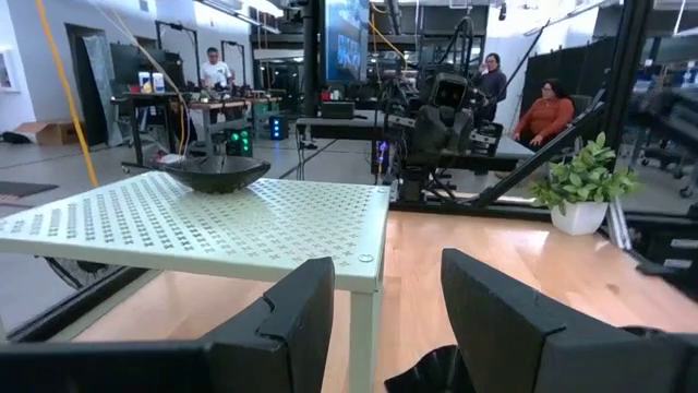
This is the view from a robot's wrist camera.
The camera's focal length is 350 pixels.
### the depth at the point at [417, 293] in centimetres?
Around 45.4 cm

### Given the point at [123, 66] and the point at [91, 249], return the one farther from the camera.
The point at [123, 66]

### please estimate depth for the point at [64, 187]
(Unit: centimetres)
Around 326.1 cm

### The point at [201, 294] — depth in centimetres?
Around 44.0 cm

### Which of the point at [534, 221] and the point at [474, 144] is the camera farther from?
The point at [534, 221]

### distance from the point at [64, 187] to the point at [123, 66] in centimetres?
Around 138.7 cm

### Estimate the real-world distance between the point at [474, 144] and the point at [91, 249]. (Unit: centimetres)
Around 53.1 cm

